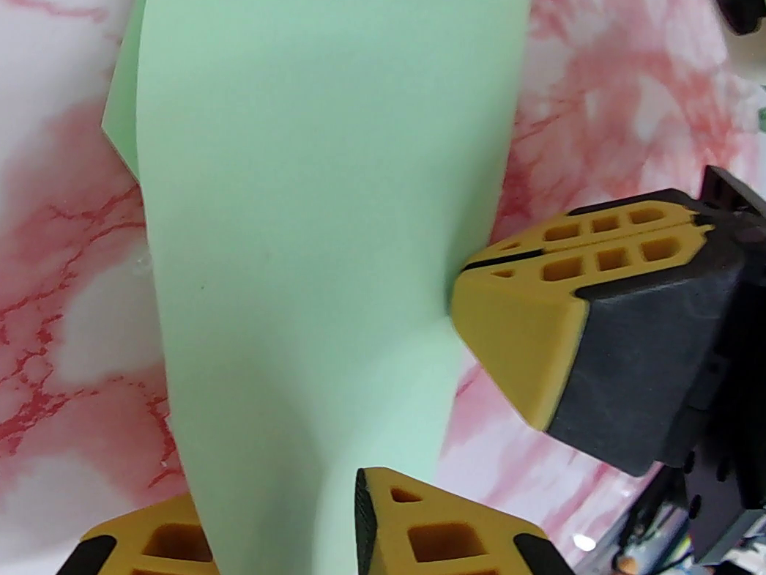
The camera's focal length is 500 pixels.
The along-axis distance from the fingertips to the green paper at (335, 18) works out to 4.5 cm.
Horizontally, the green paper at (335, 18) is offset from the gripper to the right.
